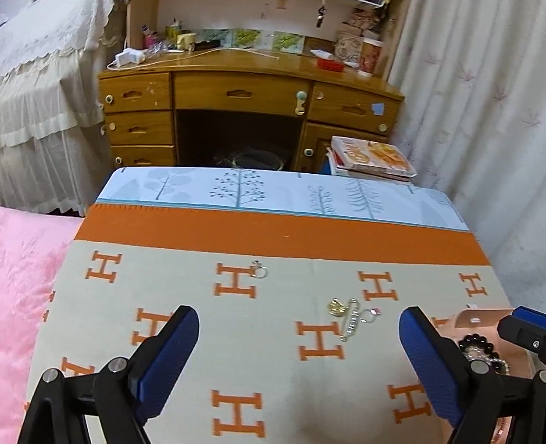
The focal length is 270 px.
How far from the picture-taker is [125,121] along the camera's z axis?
0.94m

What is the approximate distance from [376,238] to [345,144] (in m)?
0.51

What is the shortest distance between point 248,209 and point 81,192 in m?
1.08

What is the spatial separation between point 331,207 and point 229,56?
0.90 meters

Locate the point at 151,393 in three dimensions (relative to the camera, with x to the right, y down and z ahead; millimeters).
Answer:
(-40, 52, 66)

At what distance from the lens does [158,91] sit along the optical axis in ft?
2.83

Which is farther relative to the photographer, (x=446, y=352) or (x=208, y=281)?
(x=208, y=281)

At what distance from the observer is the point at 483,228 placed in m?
0.52

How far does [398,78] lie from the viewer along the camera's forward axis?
906 mm

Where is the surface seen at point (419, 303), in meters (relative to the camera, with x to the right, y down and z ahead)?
(0.186, 0.103, 0.297)

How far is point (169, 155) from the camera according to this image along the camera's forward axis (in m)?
1.06

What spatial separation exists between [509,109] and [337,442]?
0.67 metres

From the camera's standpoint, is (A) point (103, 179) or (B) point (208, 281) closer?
(B) point (208, 281)

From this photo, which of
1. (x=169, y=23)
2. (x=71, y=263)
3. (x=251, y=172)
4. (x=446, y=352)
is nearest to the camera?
(x=446, y=352)

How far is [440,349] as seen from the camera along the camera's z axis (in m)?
0.07

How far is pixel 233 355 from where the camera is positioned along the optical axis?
239 mm

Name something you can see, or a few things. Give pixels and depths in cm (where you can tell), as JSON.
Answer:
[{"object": "pale curtain", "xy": [539, 114]}, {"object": "wooden desk", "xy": [245, 92], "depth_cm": 87.9}, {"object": "pink-stone ring", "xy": [371, 314]}, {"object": "H-patterned cloth", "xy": [253, 355], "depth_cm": 24.1}, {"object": "gold pendant", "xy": [337, 307], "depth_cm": 28.7}, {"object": "silver chain", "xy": [352, 324]}]

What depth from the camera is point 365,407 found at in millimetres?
204
